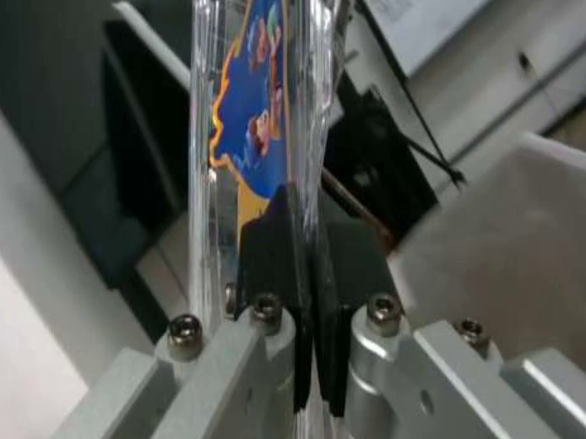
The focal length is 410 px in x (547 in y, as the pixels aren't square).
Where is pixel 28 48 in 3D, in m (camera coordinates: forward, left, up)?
(0.735, 0.508, 0.246)

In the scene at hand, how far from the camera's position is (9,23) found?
2.361 ft

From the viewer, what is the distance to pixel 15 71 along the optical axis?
27.24 inches

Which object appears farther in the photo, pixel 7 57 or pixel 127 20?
pixel 127 20

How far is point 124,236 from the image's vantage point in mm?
765

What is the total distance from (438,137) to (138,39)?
206.7 cm

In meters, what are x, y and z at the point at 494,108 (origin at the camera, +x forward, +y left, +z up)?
(2.567, -1.231, 0.513)

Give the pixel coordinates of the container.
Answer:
(264,85)

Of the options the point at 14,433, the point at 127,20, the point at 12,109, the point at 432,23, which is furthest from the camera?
the point at 432,23

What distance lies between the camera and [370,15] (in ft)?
7.444

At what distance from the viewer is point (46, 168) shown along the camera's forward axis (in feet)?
2.213

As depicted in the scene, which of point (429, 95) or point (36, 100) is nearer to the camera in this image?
point (36, 100)

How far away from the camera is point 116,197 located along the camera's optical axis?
2.580ft

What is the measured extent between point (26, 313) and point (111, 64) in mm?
453

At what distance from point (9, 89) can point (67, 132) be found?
10.9 cm

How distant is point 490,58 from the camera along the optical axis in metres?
2.493

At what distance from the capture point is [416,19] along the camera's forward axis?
2.283 metres

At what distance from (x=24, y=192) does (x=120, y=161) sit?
217 millimetres
